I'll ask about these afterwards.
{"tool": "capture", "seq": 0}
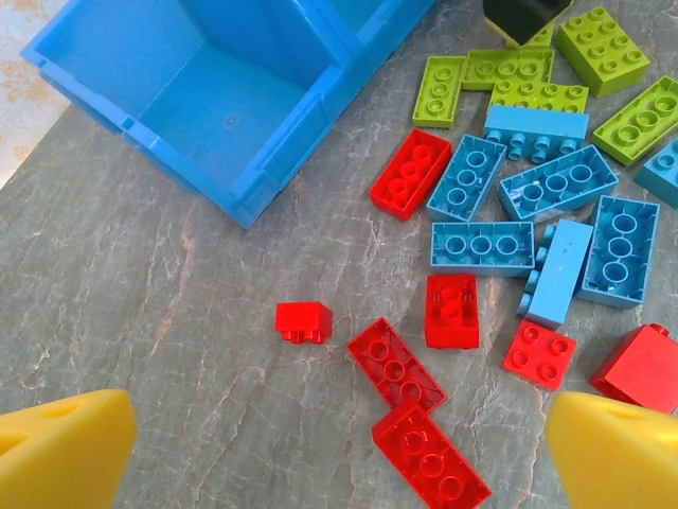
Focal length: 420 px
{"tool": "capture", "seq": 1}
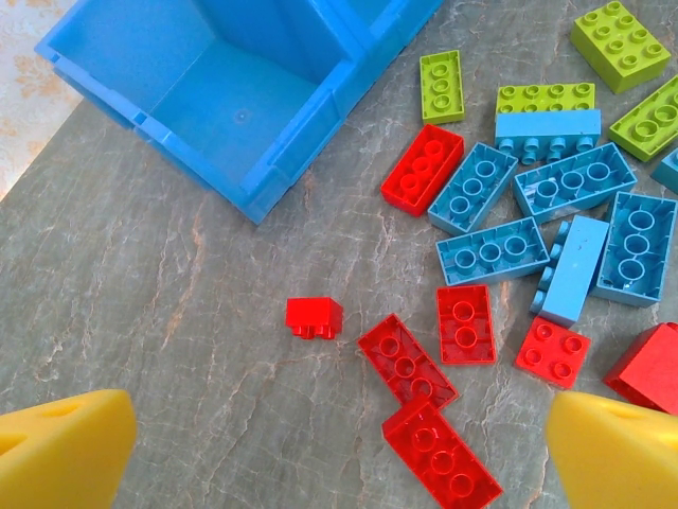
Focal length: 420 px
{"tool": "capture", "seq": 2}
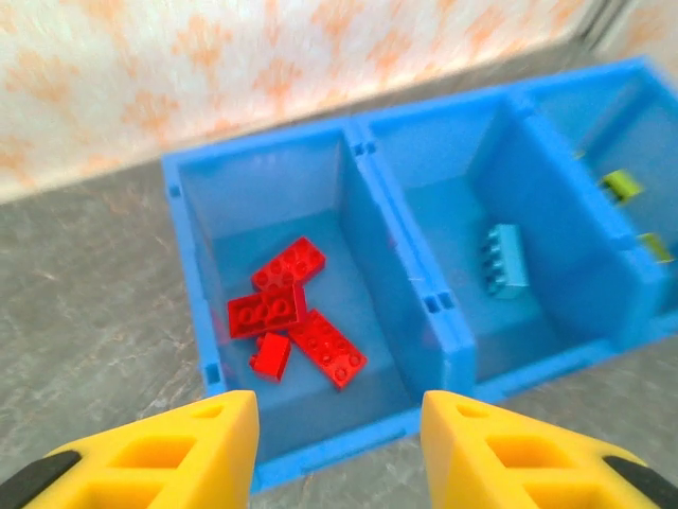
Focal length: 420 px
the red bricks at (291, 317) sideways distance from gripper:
Left by 3.9 centimeters
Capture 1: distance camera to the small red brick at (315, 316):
27.9 centimeters
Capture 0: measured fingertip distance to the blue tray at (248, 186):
23.4 centimeters
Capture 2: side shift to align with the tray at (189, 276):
Left by 9.7 centimeters
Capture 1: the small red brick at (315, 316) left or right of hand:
Left
